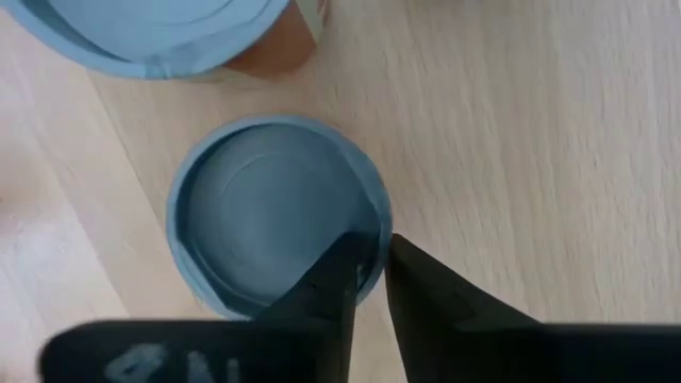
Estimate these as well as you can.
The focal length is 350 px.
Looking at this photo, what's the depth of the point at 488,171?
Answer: 5.0 inches
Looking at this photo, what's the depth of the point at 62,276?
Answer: 7.3 inches
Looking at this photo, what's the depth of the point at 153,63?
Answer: 2.5 inches
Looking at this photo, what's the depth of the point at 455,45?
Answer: 4.6 inches
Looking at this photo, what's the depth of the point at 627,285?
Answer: 5.4 inches
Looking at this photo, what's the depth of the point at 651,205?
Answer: 5.1 inches
